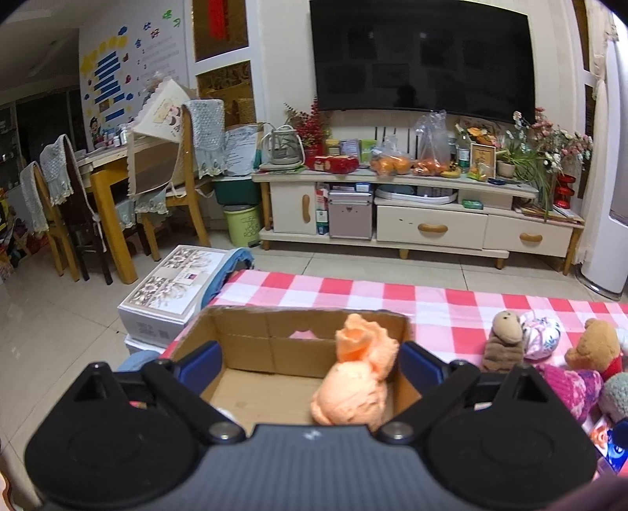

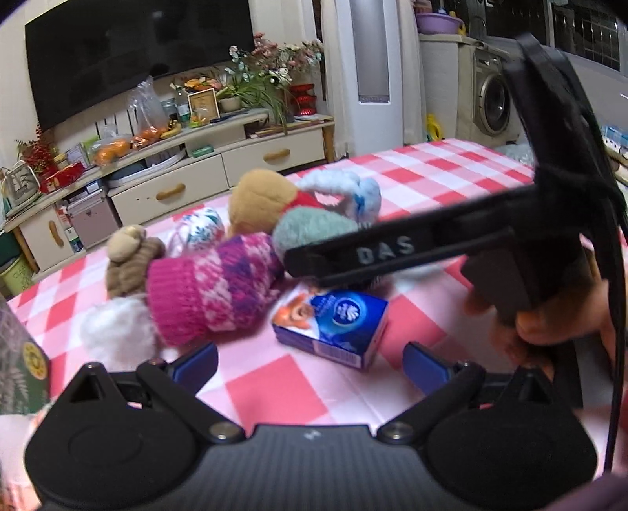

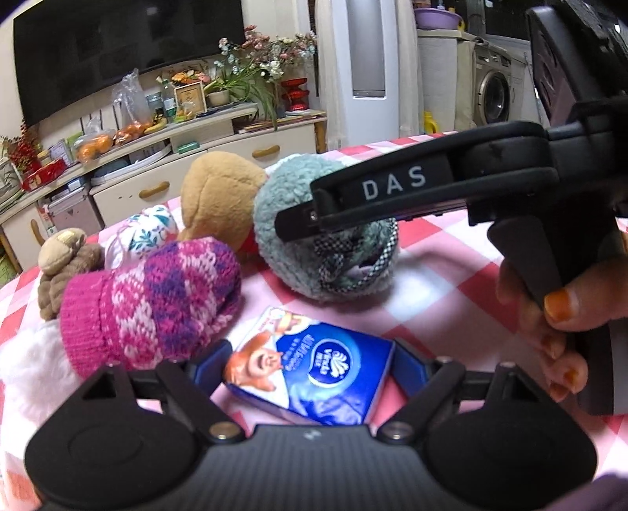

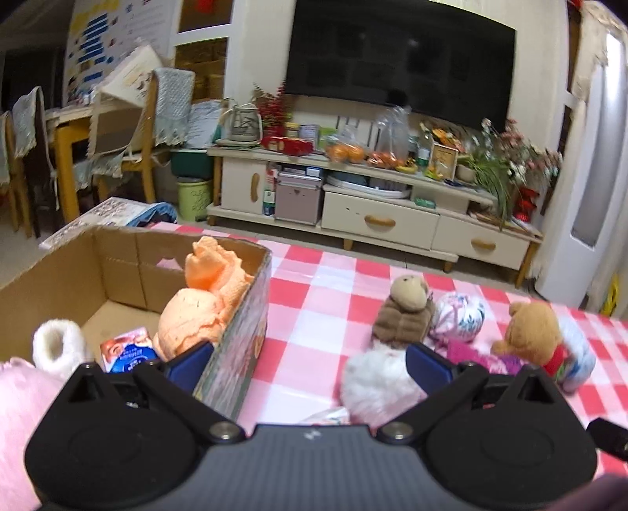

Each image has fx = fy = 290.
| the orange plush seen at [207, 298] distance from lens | 0.21 meters |
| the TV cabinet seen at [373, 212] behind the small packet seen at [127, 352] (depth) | 1.02 meters |
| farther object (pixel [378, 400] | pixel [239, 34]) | pixel [239, 34] |
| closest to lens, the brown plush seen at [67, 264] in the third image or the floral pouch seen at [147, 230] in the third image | the brown plush |
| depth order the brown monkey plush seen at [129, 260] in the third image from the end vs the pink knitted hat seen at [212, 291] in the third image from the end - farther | the brown monkey plush |
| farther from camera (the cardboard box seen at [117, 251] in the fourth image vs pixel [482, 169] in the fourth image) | pixel [482, 169] in the fourth image |
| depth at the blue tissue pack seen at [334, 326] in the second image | 0.19 meters |
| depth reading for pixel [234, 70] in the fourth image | 1.26 meters |
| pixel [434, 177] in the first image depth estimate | 1.12 meters |
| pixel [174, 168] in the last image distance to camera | 1.38 meters |
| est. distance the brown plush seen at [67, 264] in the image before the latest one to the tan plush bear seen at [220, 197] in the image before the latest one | 0.13 meters |
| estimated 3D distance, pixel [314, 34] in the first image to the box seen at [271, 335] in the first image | 1.48 meters |
